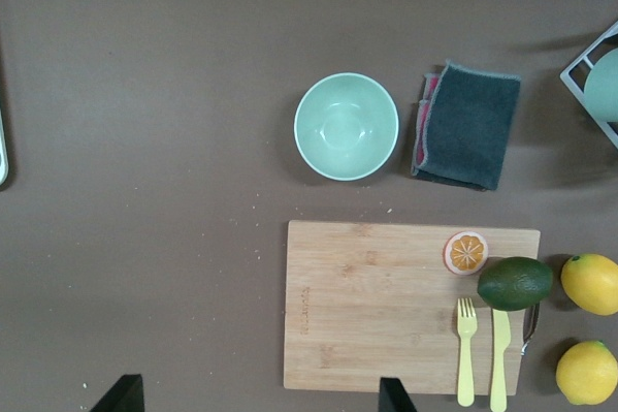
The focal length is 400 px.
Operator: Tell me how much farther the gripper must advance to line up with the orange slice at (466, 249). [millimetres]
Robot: 352 millimetres from the fingertips.
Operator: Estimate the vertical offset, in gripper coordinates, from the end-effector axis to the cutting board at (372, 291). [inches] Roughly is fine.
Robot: It's 2 inches down.
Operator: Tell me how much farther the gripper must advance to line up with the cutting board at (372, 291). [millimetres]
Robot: 366 millimetres from the fingertips.
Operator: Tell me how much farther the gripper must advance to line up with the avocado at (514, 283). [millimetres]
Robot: 300 millimetres from the fingertips.
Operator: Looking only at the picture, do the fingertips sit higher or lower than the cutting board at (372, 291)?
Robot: In the picture, the fingertips appear lower than the cutting board at (372, 291).
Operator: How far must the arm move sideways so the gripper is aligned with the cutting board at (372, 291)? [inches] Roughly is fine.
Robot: Approximately 5 inches to the right.
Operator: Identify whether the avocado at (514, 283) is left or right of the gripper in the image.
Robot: Looks like right.
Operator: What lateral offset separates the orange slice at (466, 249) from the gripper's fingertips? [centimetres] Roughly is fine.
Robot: Estimate: 24 centimetres to the right.
